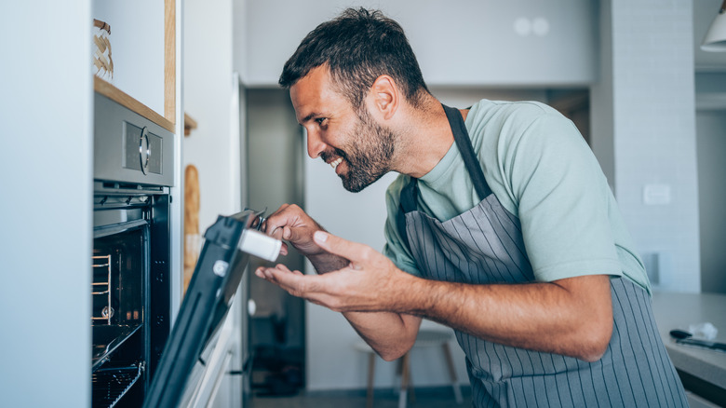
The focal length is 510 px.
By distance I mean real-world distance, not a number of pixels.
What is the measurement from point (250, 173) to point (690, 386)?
312cm

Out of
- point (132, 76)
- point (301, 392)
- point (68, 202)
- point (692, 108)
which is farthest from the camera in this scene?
point (301, 392)

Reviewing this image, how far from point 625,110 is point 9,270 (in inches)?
131

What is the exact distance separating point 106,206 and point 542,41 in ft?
10.4

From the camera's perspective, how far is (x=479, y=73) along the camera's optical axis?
3.26 metres

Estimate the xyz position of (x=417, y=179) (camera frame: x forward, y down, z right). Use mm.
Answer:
(1225, -60, 132)

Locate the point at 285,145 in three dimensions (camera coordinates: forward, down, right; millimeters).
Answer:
(3969, -456, -609)

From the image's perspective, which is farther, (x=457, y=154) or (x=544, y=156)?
(x=457, y=154)

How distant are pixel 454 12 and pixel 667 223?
188 cm

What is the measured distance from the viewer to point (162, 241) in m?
0.97

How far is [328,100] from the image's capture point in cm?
108

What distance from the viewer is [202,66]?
2.18 meters

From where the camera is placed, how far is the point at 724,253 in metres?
4.70

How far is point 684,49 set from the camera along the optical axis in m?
3.13

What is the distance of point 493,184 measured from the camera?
3.29ft

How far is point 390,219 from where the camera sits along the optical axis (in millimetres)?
1388

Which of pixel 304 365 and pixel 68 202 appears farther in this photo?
pixel 304 365

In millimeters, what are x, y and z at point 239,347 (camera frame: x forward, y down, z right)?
(2330, 662, -567)

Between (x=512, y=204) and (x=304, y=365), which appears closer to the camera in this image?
(x=512, y=204)

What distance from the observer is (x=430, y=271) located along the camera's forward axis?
1.29 m

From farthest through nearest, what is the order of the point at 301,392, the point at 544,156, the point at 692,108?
the point at 301,392 > the point at 692,108 > the point at 544,156

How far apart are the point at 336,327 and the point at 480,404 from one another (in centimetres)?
253

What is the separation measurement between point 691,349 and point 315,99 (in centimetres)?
142
